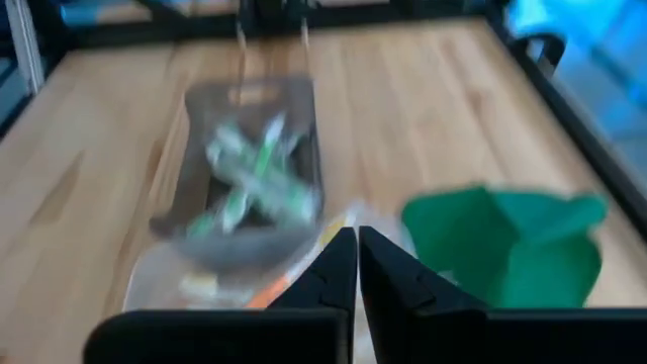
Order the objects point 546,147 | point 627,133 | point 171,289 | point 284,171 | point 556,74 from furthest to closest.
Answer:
point 627,133 > point 556,74 > point 546,147 > point 284,171 > point 171,289

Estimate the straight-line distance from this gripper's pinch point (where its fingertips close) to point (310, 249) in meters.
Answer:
0.13

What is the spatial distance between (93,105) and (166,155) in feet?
0.57

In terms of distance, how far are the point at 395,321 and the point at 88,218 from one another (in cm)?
39.7

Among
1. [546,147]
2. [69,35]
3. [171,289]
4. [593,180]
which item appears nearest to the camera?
[171,289]

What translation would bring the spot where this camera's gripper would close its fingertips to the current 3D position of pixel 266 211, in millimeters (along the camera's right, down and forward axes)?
(-61, 5, 150)

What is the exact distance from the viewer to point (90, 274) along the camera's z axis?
31.3 centimetres

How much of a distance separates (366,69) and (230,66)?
21.4 centimetres

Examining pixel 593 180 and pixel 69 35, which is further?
pixel 69 35

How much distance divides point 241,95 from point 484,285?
31.9 cm

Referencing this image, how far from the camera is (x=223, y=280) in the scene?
10.22 inches

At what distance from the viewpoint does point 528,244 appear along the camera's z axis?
0.30m

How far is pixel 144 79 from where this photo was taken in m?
0.51

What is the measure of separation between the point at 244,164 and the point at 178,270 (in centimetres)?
11.1

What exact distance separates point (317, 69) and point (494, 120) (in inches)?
10.31

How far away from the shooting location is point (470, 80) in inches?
18.46

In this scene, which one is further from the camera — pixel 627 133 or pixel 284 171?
pixel 627 133

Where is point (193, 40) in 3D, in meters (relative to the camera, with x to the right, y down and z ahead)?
(-0.237, -0.246, 0.568)

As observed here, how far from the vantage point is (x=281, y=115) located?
0.37 m

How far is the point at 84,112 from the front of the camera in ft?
1.52

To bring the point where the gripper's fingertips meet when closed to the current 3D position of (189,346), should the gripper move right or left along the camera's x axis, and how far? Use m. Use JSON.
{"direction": "left", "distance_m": 0.026}

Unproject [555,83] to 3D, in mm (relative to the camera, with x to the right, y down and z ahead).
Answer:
(301, -131, 432)

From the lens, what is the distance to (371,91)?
46.3 centimetres

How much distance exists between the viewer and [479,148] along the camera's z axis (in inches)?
15.36

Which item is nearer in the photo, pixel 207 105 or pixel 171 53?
pixel 207 105

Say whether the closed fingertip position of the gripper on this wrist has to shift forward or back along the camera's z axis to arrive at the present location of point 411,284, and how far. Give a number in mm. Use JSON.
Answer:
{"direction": "back", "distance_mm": 44}

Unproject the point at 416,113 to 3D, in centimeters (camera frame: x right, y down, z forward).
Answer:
(11.4, -9.0, 43.1)
